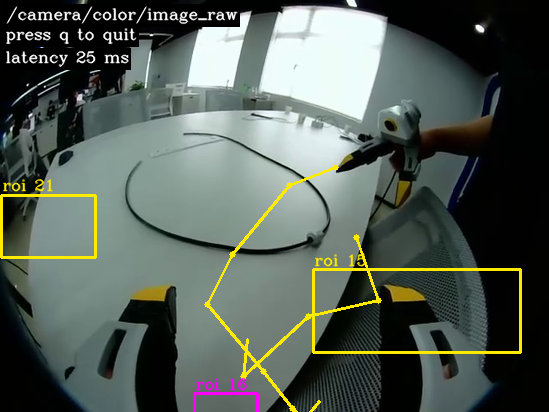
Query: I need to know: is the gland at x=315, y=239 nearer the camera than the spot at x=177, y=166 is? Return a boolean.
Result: true
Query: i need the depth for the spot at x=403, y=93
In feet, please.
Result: approx. 5.0 ft
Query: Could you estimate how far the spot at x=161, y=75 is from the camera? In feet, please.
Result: approx. 12.9 ft
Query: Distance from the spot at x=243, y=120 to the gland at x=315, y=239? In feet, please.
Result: approx. 3.3 ft
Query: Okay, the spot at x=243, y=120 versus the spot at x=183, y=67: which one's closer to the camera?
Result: the spot at x=243, y=120
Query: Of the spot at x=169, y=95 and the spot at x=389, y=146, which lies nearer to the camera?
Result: the spot at x=389, y=146
